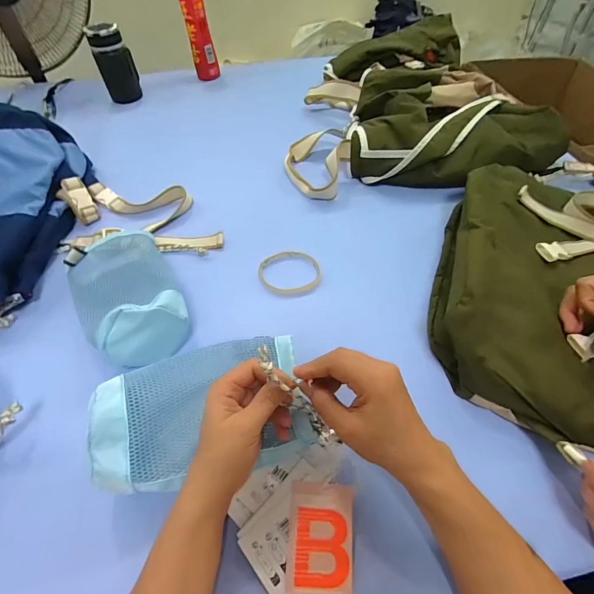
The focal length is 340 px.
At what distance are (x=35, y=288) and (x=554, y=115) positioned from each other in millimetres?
875

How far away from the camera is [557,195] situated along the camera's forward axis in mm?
539

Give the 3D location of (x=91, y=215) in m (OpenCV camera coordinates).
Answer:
(-0.340, -0.136, 0.568)

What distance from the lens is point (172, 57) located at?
1656mm

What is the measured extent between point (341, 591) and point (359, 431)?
0.138 meters

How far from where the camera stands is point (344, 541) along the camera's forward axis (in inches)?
11.69

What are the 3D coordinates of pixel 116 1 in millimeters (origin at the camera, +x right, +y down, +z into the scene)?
(-760, -1242, 1429)

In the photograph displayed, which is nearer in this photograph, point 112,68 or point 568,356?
point 568,356

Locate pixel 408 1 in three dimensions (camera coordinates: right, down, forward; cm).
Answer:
(56.1, -149.0, 171.3)

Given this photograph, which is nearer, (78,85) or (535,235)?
(535,235)

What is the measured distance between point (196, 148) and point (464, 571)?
82.4 cm

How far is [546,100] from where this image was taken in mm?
1234

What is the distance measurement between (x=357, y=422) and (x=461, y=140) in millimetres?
546

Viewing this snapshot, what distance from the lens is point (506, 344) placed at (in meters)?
0.351

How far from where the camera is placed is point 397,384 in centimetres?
26.9

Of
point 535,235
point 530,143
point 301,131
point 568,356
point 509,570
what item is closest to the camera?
point 509,570

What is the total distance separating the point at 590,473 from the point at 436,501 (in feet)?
0.464

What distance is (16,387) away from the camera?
402 millimetres

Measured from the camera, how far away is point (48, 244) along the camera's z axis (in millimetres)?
523

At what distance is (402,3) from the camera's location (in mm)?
1724

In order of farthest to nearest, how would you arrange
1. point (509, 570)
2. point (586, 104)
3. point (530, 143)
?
point (586, 104), point (530, 143), point (509, 570)

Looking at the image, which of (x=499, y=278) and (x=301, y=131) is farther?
(x=301, y=131)

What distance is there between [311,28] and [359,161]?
147.5cm
